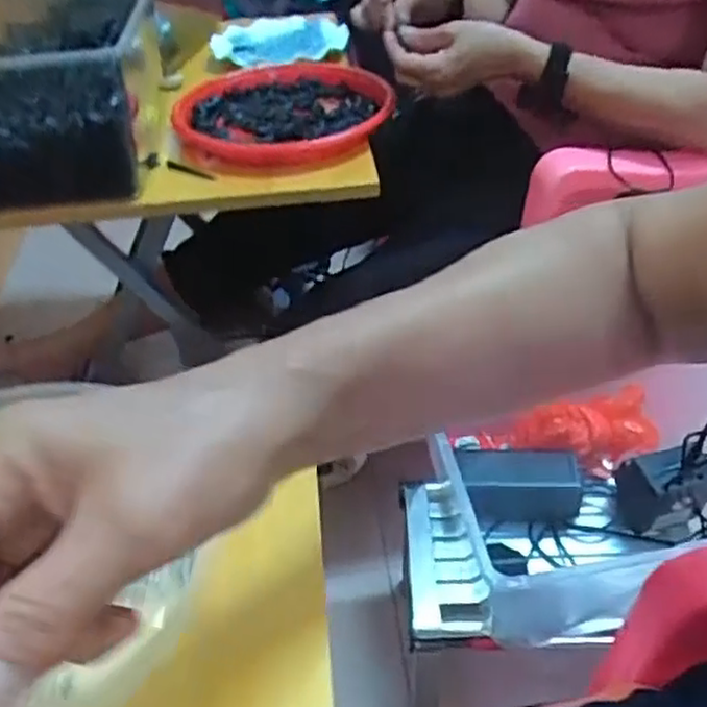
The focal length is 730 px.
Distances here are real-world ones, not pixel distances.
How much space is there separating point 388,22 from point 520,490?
493mm

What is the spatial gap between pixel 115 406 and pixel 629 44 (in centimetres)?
76.2

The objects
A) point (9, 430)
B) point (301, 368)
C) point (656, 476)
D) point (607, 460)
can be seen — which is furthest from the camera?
point (607, 460)

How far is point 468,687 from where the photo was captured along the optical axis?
0.820 metres

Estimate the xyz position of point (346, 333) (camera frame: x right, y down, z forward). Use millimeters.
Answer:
(-3, -8, 273)

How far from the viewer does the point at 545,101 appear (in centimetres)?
75.6

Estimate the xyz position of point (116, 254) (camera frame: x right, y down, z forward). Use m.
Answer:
(-0.289, -0.120, 0.887)

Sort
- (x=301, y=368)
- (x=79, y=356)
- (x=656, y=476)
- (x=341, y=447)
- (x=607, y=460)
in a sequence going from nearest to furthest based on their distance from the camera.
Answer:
(x=301, y=368), (x=341, y=447), (x=656, y=476), (x=607, y=460), (x=79, y=356)

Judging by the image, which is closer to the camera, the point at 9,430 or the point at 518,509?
the point at 9,430

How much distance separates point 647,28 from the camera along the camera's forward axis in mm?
767

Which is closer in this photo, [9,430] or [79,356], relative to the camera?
[9,430]

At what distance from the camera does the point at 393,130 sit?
2.422 feet

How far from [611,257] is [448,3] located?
61.4cm

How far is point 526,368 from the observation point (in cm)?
32.4

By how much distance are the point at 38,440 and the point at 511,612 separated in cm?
49.3

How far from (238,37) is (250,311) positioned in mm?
449

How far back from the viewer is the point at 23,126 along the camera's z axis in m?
0.662

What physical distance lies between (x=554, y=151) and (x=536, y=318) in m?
0.446

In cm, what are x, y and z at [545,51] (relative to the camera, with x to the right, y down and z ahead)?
(18.7, -29.3, 70.7)

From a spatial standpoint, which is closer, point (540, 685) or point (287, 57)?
point (540, 685)

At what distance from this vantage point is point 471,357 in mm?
308

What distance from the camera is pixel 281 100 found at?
0.847 meters

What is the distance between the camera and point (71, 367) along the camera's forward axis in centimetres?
114.2
